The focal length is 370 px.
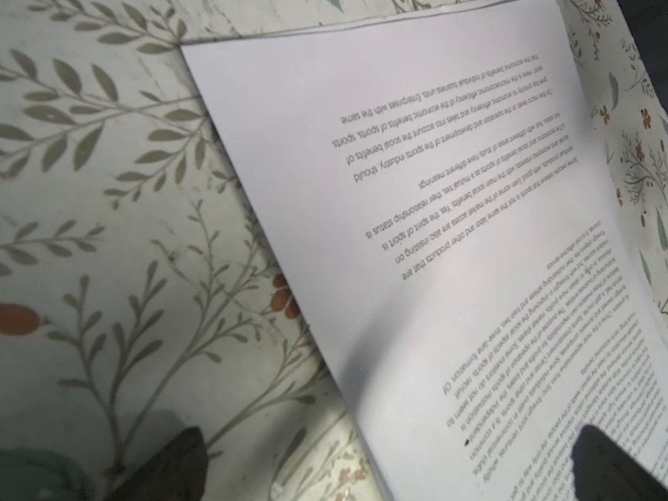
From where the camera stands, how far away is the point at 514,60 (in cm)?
18.1

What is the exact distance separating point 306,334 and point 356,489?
4.9 cm

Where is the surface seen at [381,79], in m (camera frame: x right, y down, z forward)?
(0.019, -0.063, 0.144)

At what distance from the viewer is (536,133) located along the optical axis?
18.4 centimetres

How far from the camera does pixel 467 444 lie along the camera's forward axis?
0.144 m

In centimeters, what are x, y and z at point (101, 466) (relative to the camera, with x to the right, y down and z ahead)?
(-5.3, 4.6, 9.8)

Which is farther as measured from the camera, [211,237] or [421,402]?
[421,402]

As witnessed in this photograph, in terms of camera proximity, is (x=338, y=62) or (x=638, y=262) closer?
(x=338, y=62)

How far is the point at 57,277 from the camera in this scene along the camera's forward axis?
0.320 ft

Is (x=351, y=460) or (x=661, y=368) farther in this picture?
(x=661, y=368)

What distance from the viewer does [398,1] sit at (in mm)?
154

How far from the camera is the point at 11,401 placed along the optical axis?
0.093m

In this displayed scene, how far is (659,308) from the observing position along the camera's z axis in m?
0.231

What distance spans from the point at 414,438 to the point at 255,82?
125mm

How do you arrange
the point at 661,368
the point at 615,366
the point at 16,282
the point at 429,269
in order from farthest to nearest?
1. the point at 661,368
2. the point at 615,366
3. the point at 429,269
4. the point at 16,282

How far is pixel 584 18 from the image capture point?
23.0 cm

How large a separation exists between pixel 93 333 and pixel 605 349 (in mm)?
229

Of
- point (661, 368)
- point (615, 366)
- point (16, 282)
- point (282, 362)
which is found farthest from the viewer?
point (661, 368)

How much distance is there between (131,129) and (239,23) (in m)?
0.047

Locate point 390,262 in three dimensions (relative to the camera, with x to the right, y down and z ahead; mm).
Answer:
(22, 4, 137)

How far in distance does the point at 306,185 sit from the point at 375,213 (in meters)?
0.027

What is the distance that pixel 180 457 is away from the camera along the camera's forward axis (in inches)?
3.58
